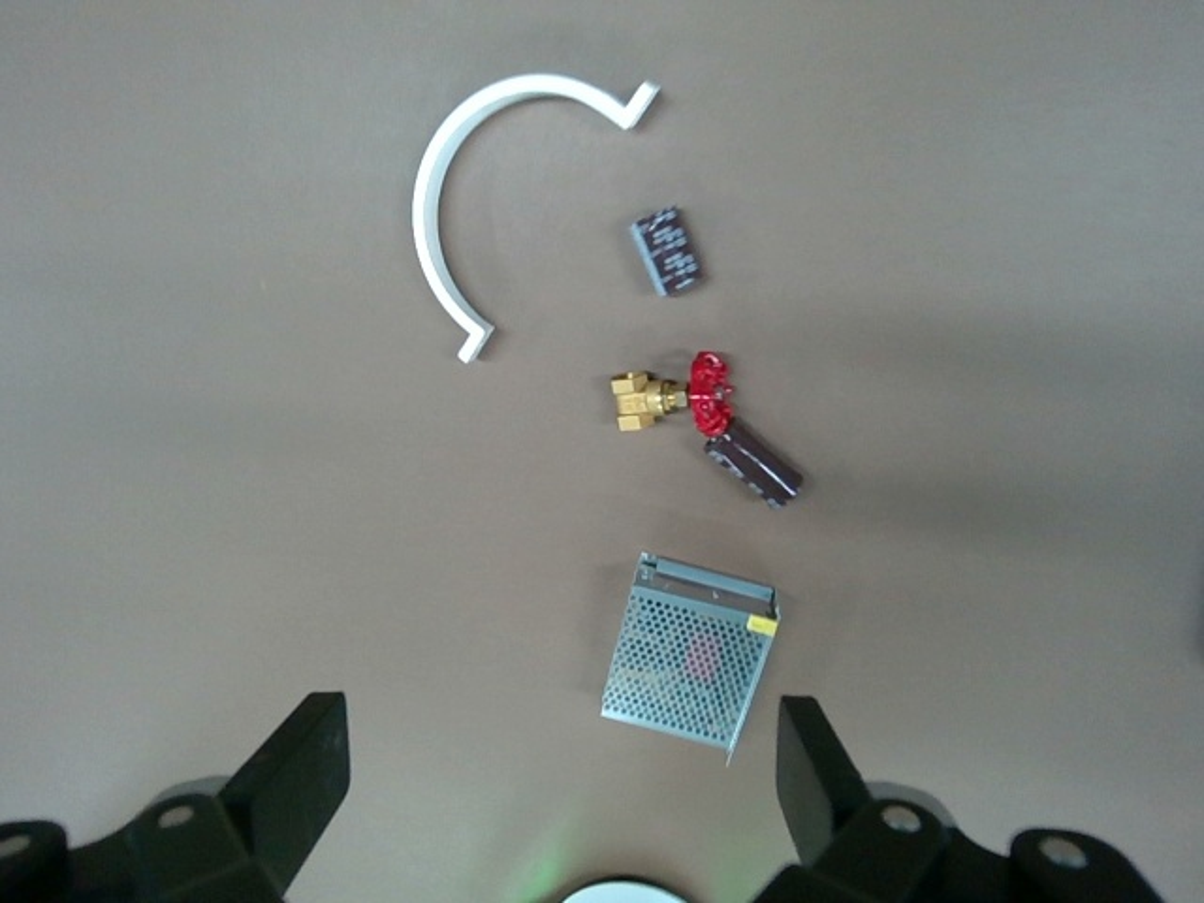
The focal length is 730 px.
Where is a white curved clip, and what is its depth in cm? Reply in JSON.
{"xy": [516, 89], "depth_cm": 42.2}
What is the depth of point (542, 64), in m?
0.431
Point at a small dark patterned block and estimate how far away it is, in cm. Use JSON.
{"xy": [663, 239], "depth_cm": 42.5}
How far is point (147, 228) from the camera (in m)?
0.495
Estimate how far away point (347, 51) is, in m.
0.442
